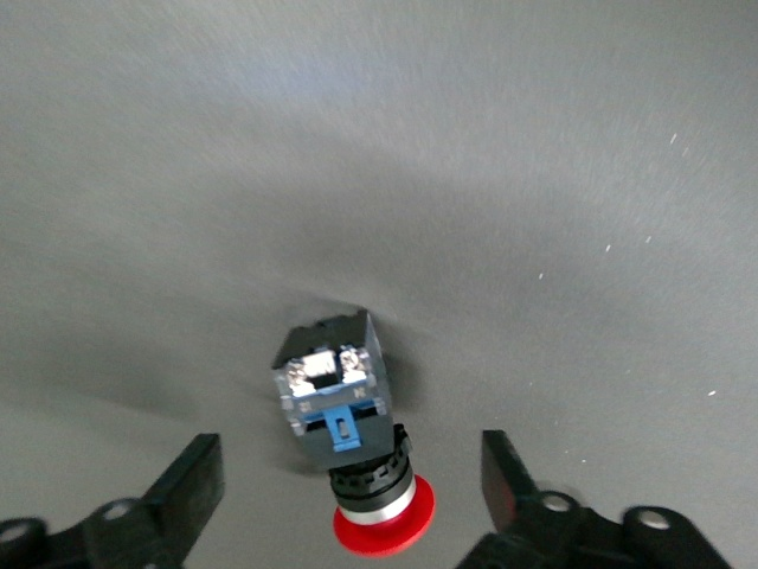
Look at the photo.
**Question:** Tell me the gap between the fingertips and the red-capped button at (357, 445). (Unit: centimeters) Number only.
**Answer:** 2.4

